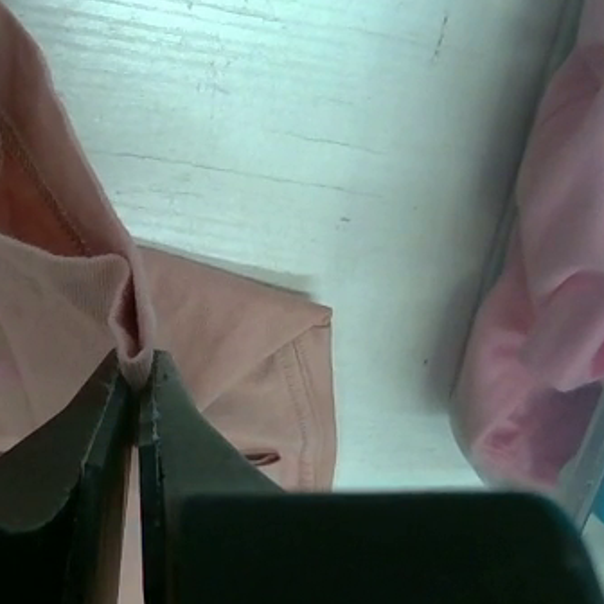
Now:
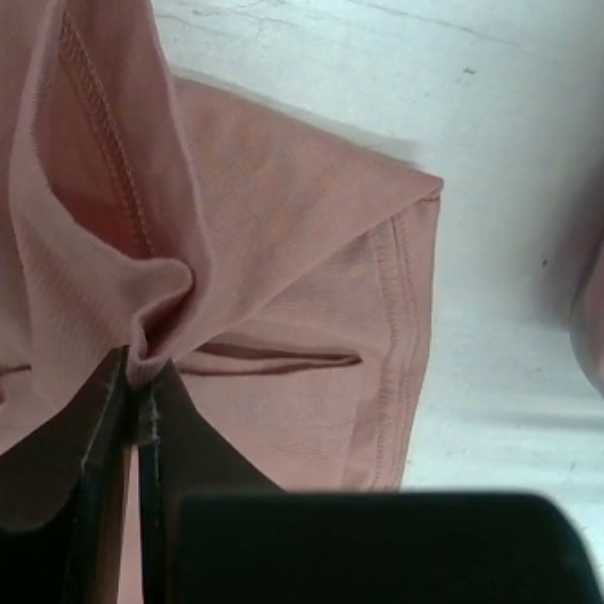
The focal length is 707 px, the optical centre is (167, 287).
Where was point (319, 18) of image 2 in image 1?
[219, 189]
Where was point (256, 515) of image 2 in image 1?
on the gripper
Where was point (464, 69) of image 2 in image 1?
[341, 218]
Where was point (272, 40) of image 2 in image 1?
[182, 209]
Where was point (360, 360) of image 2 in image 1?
[279, 457]
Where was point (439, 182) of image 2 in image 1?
[328, 310]
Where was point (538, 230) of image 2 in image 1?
[416, 337]
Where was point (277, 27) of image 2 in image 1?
[186, 199]
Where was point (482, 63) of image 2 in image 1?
[355, 213]
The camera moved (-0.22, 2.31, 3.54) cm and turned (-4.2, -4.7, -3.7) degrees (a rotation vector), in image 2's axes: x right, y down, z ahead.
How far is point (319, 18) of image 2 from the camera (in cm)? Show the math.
Match in image 1: (219, 189)
Lens distortion: small
With the camera's turn undone = (219, 189) rotated by (4.2, 4.7, 3.7) degrees = (287, 140)
Shift in y = 140 − 18 = 122 px
Pixels from centre = 140 − 287 = -147 px
Depth = (focal length × move down − pixels from centre × move ahead) ÷ shift = (707 × 2.31 − (-147) × 3.54) ÷ 122 = (1633.17 − (-520.38)) ÷ 122 = 2153.55 ÷ 122 = 17.7 cm
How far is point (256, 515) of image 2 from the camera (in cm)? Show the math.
Match in image 1: it moves with the camera, so can't triangulate
Estimated depth ≈ 3.4 cm
